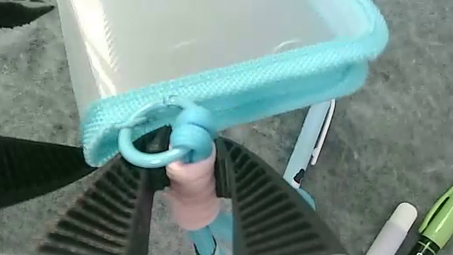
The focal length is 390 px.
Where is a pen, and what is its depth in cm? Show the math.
Location: (312, 137)
Edges: (297, 136), (322, 146)
Span in the image = sqrt((322 - 297)^2 + (146 - 136)^2) = 27 px
True span: about 1.5 cm
Depth = focal length * true span / span in the image = 390 * 1.5 / 27 = 21.7 cm
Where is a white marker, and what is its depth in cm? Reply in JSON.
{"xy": [390, 232], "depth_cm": 22.8}
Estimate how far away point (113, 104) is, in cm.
14.1
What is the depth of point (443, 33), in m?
0.256
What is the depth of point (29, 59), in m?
0.231
